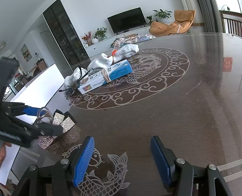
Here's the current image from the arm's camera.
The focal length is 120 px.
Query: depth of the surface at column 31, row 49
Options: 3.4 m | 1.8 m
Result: 3.4 m
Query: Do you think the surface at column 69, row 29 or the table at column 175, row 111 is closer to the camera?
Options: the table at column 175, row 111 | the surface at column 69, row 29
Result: the table at column 175, row 111
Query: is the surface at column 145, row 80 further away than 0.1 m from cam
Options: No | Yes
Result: Yes
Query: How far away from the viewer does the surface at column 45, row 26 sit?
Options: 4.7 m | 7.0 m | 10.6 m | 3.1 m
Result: 3.1 m
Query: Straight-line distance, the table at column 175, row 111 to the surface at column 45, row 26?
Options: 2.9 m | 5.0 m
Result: 5.0 m
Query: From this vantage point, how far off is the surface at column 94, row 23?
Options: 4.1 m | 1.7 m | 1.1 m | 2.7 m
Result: 2.7 m
